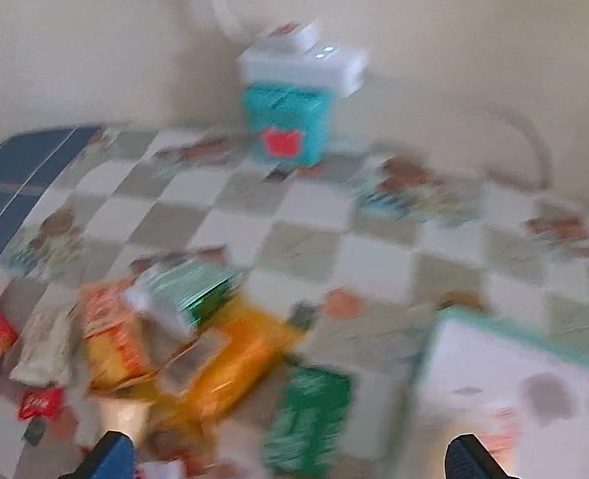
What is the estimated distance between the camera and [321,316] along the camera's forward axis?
28.1 cm

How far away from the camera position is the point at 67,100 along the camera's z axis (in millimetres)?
489

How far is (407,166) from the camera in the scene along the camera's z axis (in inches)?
15.74

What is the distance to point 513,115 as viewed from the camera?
0.34 meters

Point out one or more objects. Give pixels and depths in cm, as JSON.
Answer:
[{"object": "white tray", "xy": [524, 444], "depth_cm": 20.4}, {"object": "green packet", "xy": [307, 425], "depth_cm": 20.4}]

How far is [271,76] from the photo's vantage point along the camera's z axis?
0.34 meters

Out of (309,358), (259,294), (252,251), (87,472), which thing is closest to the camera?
(87,472)

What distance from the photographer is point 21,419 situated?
0.21m

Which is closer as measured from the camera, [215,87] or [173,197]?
[173,197]

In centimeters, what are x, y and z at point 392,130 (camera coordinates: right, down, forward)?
(11.1, -13.0, 41.4)

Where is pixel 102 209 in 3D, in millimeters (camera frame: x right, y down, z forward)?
(-211, -43, 380)

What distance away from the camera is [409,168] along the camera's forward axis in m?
0.40

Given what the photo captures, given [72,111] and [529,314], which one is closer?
[529,314]

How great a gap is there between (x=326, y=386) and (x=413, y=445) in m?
0.07

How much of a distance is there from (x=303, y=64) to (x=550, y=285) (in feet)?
1.00

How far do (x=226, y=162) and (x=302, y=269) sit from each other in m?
0.17

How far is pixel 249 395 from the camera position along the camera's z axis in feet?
0.79

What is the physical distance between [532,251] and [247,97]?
0.32 m
